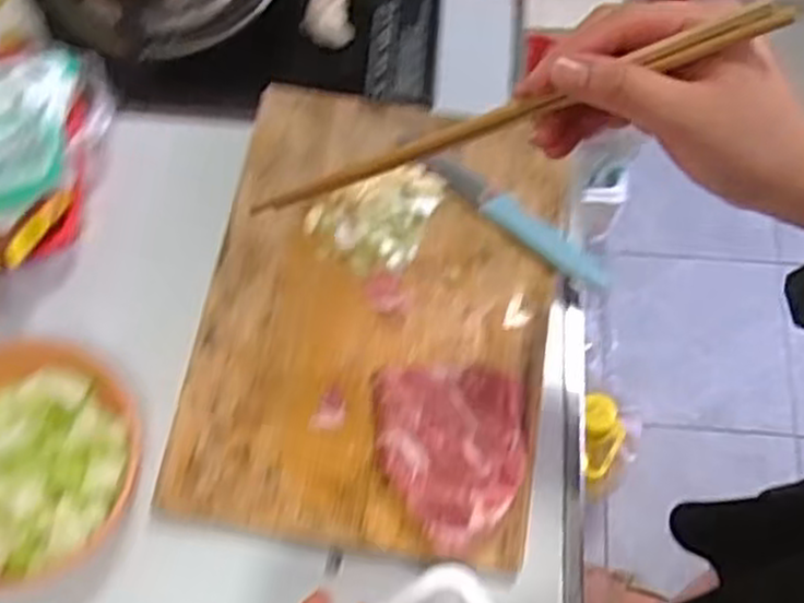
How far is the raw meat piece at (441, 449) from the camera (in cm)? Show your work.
Edges: (449, 368), (450, 556)
Actual span ≈ 11.8 cm
Span in the image = √((450 − 449)² + (556 − 368)²) = 188 px
Focal length ≈ 850 px
Depth = focal length × actual span / span in the image = 850 × 11.8 / 188 = 53.4 cm
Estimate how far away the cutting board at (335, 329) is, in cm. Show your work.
Edges: (408, 105), (335, 547)
Actual span ≈ 31.4 cm
Span in the image = √((408 − 335)² + (547 − 105)²) = 448 px
Depth = focal length × actual span / span in the image = 850 × 31.4 / 448 = 59.6 cm
